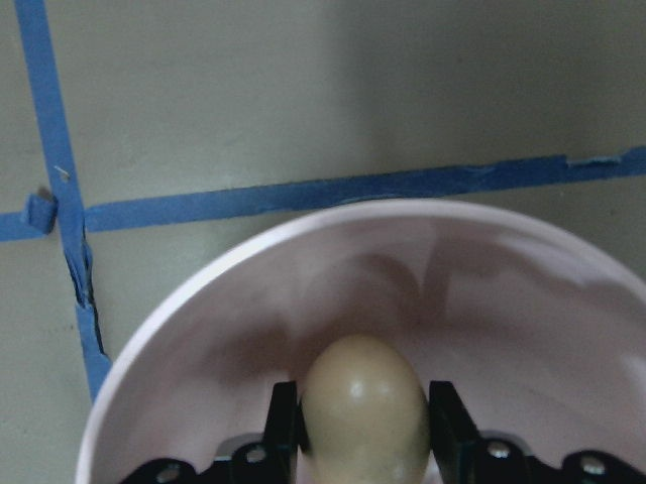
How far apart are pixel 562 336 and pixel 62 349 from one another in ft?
0.554

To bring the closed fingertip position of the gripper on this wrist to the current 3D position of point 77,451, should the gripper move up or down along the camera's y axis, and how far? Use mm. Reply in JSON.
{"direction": "down", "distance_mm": 21}

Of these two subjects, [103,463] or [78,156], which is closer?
[103,463]

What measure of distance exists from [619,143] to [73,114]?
0.187 meters

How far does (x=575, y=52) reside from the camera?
0.156 meters

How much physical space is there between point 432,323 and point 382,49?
0.094 m

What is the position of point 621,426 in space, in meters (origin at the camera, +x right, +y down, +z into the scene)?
(0.081, 0.051, 0.128)

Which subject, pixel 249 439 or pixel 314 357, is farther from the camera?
pixel 314 357

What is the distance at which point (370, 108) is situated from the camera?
158 mm

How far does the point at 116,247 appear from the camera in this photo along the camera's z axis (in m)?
0.165

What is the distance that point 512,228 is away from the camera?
101 mm

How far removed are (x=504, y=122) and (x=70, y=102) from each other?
14.7cm

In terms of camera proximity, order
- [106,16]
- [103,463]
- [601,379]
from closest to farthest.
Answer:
[103,463] < [601,379] < [106,16]

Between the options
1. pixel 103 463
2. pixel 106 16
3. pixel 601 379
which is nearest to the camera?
pixel 103 463

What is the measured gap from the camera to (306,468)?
145mm

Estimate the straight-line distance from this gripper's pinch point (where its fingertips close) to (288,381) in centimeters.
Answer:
2.8

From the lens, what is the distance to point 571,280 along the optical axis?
112 millimetres

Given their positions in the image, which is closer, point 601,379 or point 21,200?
point 601,379

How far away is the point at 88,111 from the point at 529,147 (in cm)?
15.1

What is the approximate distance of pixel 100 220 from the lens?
0.163 m

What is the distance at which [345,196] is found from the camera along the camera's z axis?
163mm

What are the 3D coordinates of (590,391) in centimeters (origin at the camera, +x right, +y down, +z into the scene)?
(7.7, 4.4, 13.5)

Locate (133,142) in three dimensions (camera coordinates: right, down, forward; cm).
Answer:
(-6.6, -3.4, 15.9)

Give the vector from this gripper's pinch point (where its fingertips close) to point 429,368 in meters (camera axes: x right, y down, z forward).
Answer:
(0.024, -0.013, 0.006)

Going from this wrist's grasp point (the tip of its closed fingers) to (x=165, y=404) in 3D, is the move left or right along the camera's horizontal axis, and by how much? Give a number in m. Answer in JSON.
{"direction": "left", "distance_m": 0.056}

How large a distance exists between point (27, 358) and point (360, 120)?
0.485 ft

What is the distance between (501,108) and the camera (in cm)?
15.9
